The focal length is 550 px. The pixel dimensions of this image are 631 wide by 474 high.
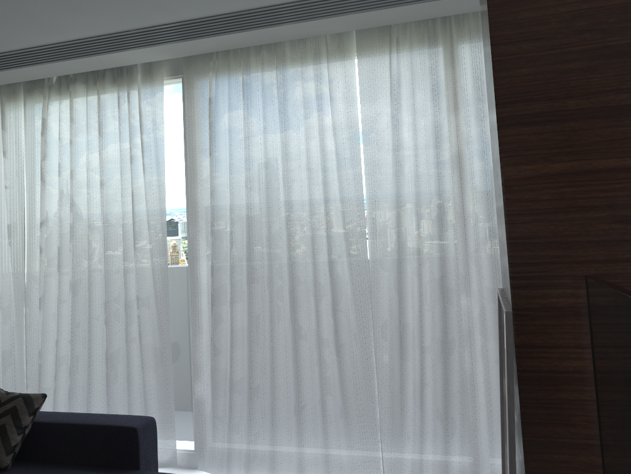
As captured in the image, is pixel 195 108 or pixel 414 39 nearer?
pixel 414 39

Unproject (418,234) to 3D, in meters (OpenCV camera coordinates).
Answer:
(0.56, -0.02, 3.03)

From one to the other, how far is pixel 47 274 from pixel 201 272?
3.80 ft

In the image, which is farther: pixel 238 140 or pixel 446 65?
pixel 238 140

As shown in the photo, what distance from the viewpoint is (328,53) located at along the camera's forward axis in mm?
3132

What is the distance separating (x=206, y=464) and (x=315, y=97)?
7.45 ft

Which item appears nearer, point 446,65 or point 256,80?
point 446,65

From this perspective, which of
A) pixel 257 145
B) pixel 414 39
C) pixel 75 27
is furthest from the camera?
pixel 257 145

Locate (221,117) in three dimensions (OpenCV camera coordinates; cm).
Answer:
(-58, -74, 337)

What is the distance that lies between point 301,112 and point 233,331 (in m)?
1.36

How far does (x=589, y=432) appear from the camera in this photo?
1286mm

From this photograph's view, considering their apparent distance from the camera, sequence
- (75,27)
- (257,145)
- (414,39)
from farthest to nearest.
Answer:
(257,145)
(414,39)
(75,27)

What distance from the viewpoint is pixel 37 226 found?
12.6 feet

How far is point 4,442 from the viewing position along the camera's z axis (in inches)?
113

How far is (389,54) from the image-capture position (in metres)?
3.09

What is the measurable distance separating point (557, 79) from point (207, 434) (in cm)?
291

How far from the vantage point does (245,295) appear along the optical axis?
11.1 feet

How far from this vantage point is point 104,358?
12.2 feet

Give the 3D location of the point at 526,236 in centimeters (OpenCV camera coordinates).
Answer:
(50, 0, 131)

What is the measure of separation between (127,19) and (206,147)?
915mm

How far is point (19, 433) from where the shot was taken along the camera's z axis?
2924 millimetres

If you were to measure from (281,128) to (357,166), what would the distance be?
51 centimetres

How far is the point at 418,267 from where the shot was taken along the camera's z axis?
9.97 feet
